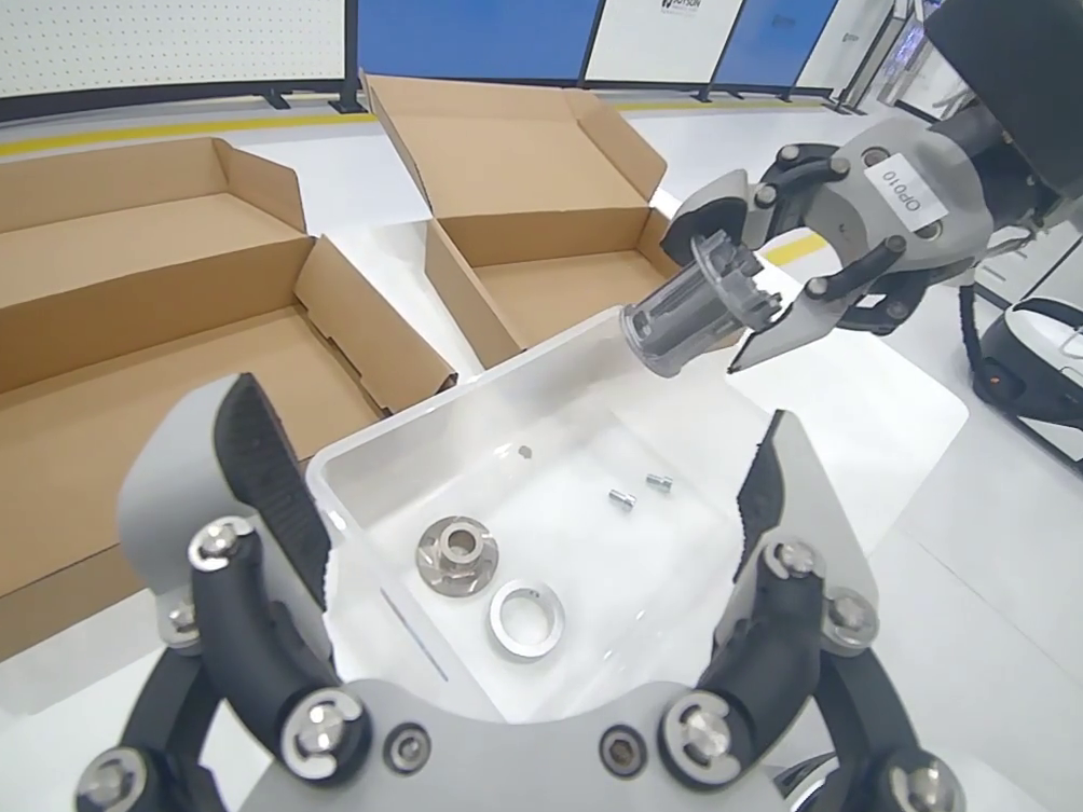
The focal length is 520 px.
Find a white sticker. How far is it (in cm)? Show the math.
Position in the image: (895, 176)
Edge pixels: (882, 162), (931, 222)
Span in pixels = √((931 - 882)² + (222 - 162)²) = 77 px
Real span ≈ 3.3 cm
Distance from the camera = focal length × real span / span in pixels = 520 × 3.3 / 77 = 22.3 cm
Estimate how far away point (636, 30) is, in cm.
240.1
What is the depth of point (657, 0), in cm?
235.6
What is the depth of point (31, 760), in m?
0.25
